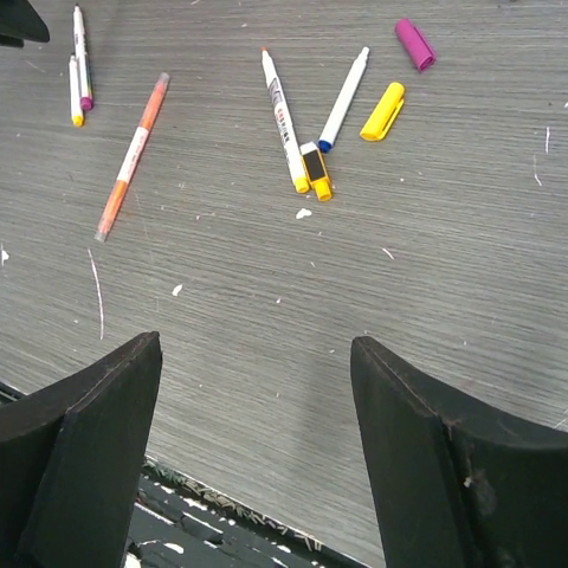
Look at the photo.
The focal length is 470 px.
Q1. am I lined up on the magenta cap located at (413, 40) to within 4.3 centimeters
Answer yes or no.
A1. no

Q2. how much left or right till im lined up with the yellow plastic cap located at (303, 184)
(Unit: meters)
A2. right by 0.031 meters

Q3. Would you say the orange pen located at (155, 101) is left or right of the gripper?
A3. left

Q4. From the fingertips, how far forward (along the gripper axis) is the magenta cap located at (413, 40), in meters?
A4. 0.248 meters

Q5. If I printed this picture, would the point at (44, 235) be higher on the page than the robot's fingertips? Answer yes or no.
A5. yes

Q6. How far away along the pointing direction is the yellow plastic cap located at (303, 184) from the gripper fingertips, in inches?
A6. 6.9 inches

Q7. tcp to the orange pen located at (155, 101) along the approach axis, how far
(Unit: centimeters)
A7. 29.1 centimeters

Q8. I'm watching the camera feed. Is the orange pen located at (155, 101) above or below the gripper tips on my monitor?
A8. above

